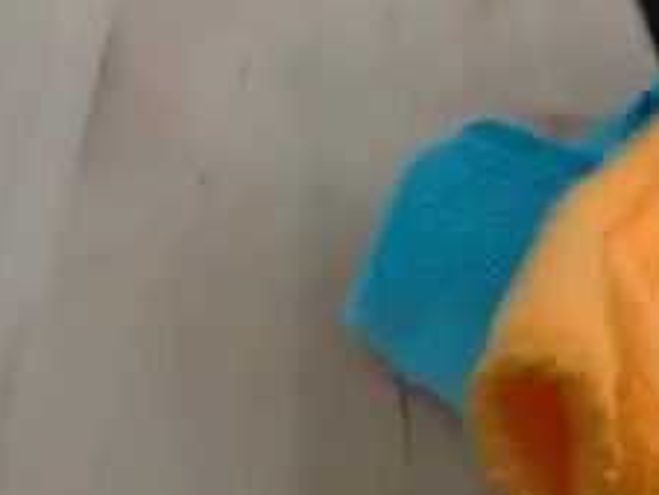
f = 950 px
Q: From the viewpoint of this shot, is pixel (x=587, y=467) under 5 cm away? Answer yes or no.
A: No.
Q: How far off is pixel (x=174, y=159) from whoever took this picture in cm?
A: About 20.8 cm.
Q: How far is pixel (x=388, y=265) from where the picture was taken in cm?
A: About 17.4 cm.
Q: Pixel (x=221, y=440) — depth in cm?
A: About 17.0 cm.
